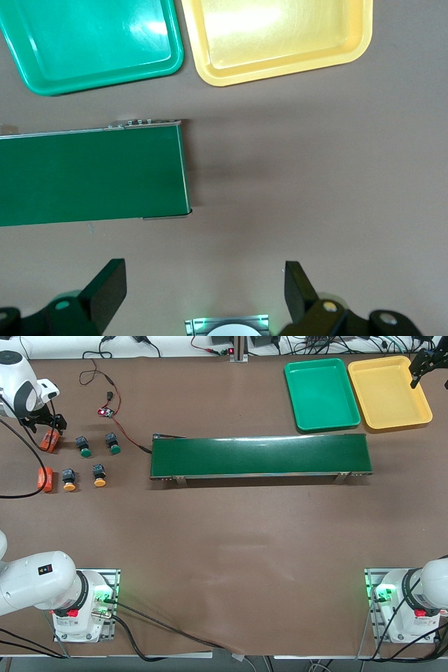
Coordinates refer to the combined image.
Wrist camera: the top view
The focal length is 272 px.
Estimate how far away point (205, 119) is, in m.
0.464
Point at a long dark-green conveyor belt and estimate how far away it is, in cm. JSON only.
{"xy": [90, 176], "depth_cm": 42.3}
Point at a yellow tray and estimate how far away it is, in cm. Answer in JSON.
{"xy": [279, 36], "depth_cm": 41.8}
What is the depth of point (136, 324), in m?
0.641
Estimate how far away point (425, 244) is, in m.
0.567
